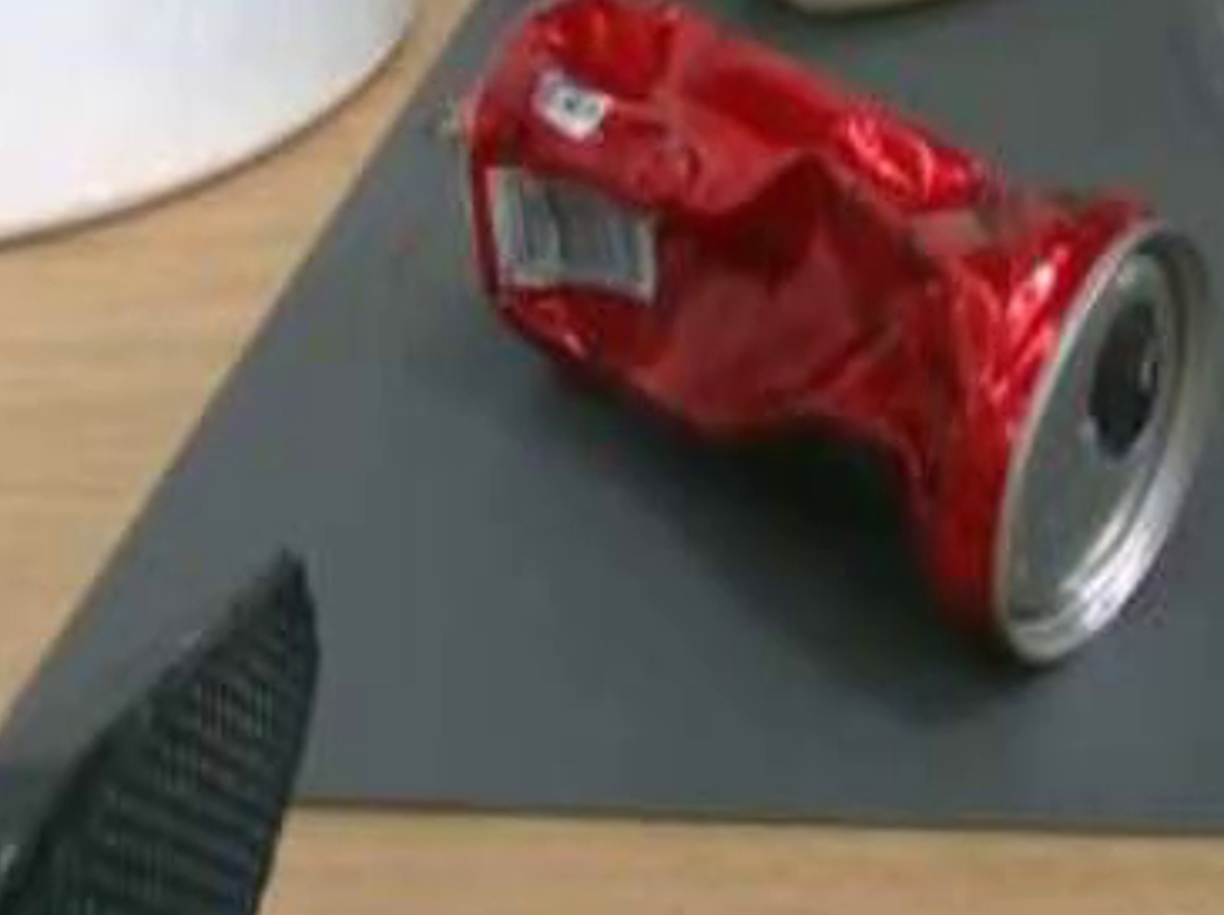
(1) Before I go further, how long is the crushed red can? Tell me briefly.
Solution: around 13.3 centimetres
